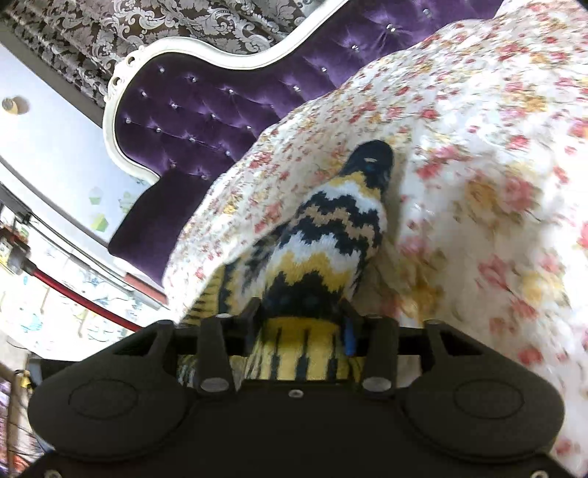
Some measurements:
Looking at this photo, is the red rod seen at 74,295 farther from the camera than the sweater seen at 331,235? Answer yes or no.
yes
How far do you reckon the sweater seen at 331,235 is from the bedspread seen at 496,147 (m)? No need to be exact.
0.16 m
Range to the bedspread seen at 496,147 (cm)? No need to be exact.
17 cm
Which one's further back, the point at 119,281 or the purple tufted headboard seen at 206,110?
the point at 119,281
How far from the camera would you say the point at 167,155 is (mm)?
742 mm
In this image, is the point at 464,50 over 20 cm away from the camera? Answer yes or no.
yes
